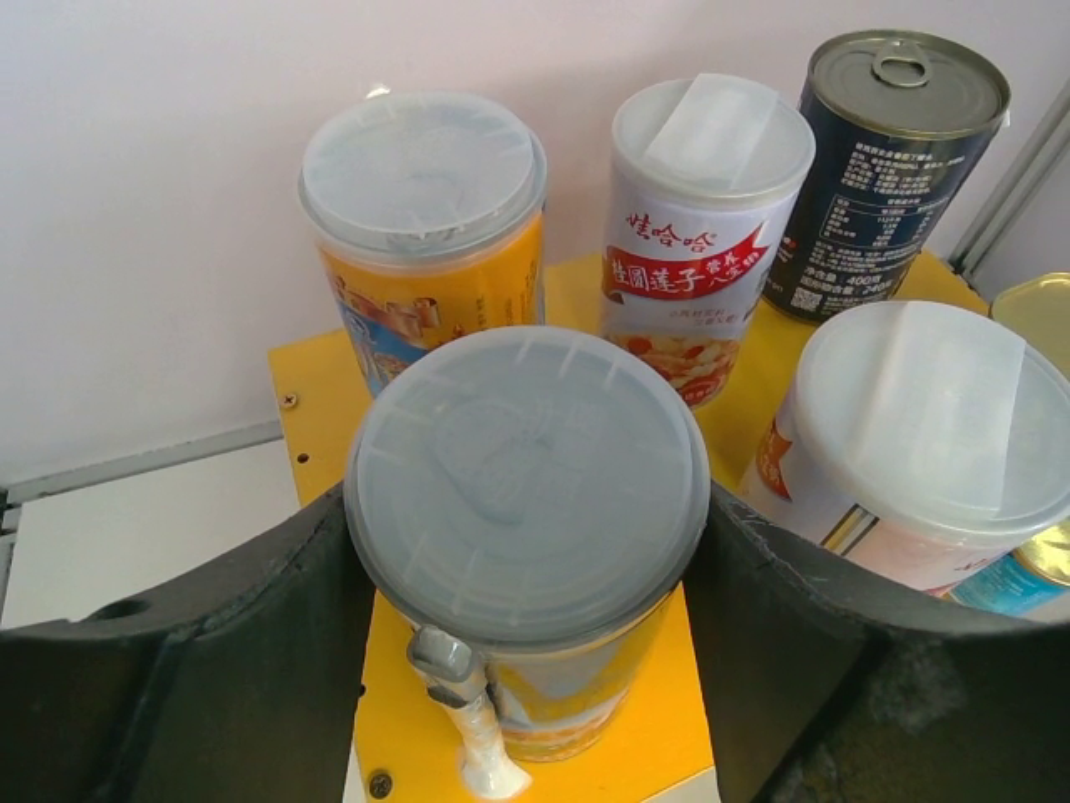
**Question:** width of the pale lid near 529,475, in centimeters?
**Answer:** 6.3 cm

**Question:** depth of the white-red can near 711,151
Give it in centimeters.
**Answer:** 20.6 cm

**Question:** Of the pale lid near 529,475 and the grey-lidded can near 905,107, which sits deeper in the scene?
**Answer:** the grey-lidded can

